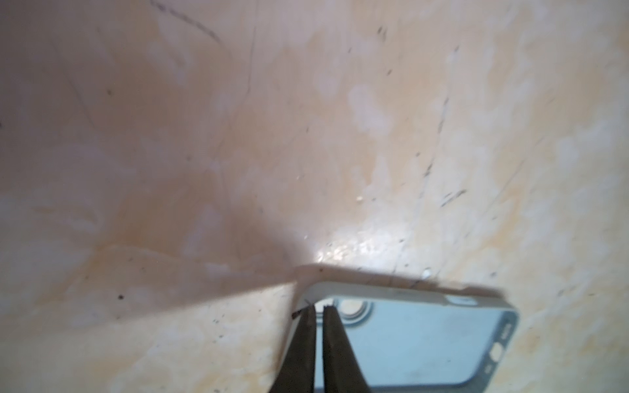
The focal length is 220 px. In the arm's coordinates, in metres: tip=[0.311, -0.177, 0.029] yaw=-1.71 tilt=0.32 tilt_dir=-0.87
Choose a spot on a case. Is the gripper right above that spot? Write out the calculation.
Case: at (425, 333)
Spot straight below the gripper: (308, 291)
Gap right in the image ~ 0.073 m
Gap up in the image ~ -0.040 m
Image right, in the arm's axes = (cos(yaw), sin(yaw)) = (cos(-1.71), sin(-1.71)) = (-0.139, -0.990)
Image up, in the arm's axes = (-sin(yaw), cos(yaw)) = (0.990, -0.139)
Move = gap right * image right + gap up * image up = 0.073 * (-0.139, -0.990) + (-0.040) * (0.990, -0.139) = (-0.050, -0.067) m
New position = tip + move = (0.311, -0.177) + (-0.050, -0.067) = (0.261, -0.244) m
Distance to move = sqrt((-0.050)**2 + (-0.067)**2) = 0.084 m
Lined up (within 0.02 m)? 0.084 >= 0.02, so no
